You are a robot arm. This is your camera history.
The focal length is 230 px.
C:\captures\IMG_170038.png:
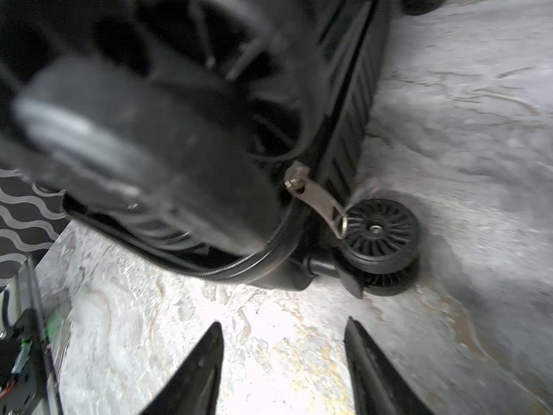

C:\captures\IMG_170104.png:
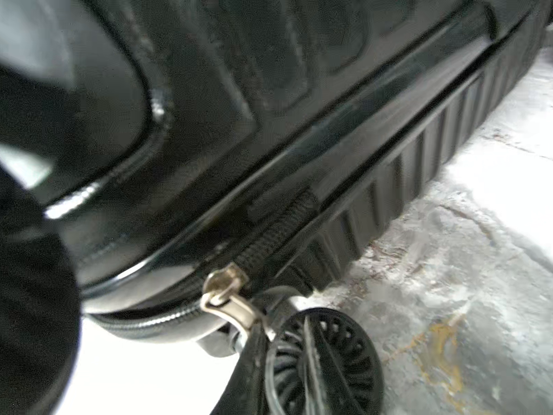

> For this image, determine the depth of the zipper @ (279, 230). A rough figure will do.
9cm.
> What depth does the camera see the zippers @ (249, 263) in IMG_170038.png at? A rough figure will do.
14cm.
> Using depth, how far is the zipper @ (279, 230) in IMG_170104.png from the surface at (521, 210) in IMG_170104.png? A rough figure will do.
17cm.
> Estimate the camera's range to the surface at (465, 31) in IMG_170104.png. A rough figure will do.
9cm.
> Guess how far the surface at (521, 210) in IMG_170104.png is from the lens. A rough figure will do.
14cm.
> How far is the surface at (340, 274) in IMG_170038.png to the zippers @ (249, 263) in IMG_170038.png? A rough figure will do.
6cm.
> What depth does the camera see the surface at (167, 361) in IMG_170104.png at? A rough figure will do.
18cm.
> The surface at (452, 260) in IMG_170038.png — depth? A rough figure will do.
16cm.
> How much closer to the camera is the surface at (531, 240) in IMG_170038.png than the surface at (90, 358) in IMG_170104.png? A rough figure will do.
8cm.
